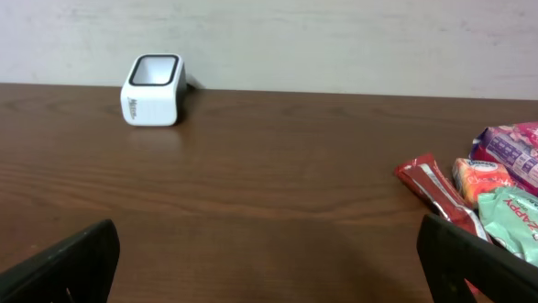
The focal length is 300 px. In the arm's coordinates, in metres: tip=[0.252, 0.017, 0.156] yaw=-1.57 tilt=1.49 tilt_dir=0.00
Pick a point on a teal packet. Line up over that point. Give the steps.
Teal packet: at (519, 219)
Where the gripper would land: below the picture
Error right in the picture ≈ 0.228 m
Error up in the picture ≈ 0.131 m
Picture right, in the arm's axes = (cos(yaw), sin(yaw)) = (cos(-1.57), sin(-1.57)) = (0.001, -1.000)
Picture up, in the arm's axes = (-sin(yaw), cos(yaw)) = (1.000, 0.001)
Move = error right * picture right + error up * picture up = 0.228 * (0.001, -1.000) + 0.131 * (1.000, 0.001) = (0.131, -0.228) m
Goal = tip + move = (0.252, 0.017) + (0.131, -0.228) = (0.383, -0.211) m
Length of the move = sqrt(0.131^2 + (-0.228)^2) = 0.263 m
Lined up before moving (within 0.02 m)? 0.263 >= 0.02, so no
